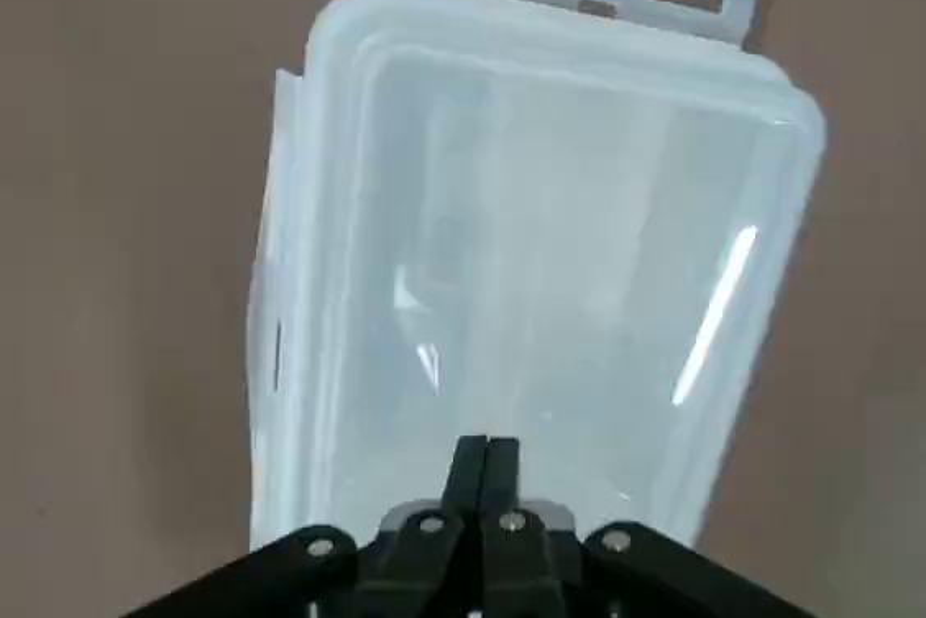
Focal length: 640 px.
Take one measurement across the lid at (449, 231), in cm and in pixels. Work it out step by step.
Real size: about 19.2 cm
Endpoints: (265, 209), (780, 273)
Apparent size = sqrt((780 - 265)^2 + (273 - 209)^2) = 519 px
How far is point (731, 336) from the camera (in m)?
0.246
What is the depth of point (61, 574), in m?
0.384
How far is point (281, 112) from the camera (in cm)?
25.5
